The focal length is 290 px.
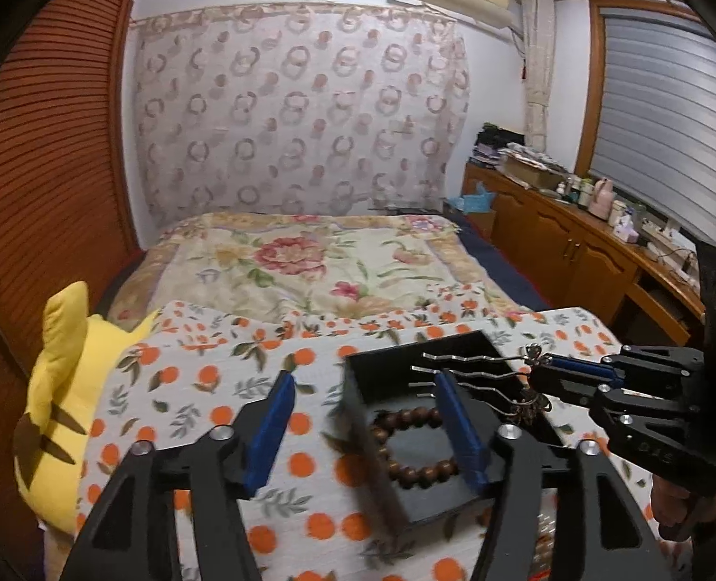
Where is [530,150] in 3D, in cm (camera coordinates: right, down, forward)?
(110.6, -92.2, 149.3)

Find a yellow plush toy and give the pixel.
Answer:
(59, 386)

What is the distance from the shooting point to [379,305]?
0.81 metres

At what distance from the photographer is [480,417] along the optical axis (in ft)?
0.28

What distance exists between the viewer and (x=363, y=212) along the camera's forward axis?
2122 mm

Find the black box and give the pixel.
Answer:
[394,361]

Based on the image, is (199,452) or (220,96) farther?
(220,96)

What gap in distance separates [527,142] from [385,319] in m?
1.92

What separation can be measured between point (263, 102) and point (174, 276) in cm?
136.7

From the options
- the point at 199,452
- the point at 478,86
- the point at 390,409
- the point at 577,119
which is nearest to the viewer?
the point at 199,452

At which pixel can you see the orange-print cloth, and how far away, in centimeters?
(215, 406), 21.9 centimeters

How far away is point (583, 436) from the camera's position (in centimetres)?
20.2

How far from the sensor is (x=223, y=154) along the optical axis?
163.3cm

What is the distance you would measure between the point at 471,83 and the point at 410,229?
147.1 cm

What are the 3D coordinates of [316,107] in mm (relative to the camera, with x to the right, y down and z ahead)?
(-273, -1195, 1621)

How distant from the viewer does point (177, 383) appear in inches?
9.08

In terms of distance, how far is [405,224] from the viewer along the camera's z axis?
134.7 centimetres

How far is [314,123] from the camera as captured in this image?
5.505 ft

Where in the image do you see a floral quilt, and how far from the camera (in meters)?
(295, 263), 0.987 meters

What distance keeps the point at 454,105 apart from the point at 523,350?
2.08 metres

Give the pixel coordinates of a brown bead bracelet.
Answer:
(416,446)

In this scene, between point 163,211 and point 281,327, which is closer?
point 281,327
